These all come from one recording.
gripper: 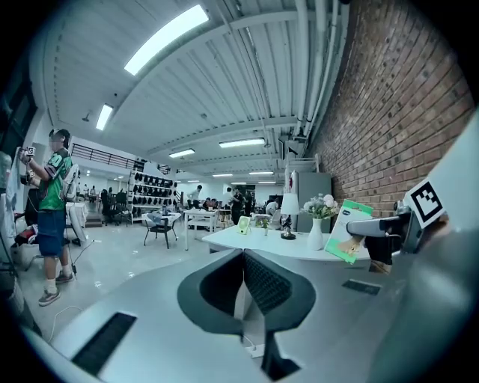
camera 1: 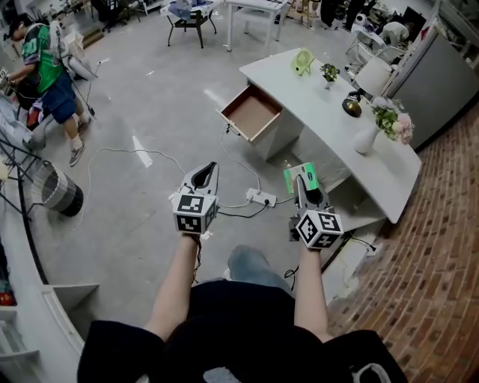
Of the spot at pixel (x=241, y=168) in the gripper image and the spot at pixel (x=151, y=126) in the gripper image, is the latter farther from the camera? no
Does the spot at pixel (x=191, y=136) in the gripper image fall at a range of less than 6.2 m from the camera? yes
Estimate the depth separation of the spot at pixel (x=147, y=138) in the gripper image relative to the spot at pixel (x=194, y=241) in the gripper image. About 0.40 m further away.
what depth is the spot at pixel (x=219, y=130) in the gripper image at Depth: 2.62 m.
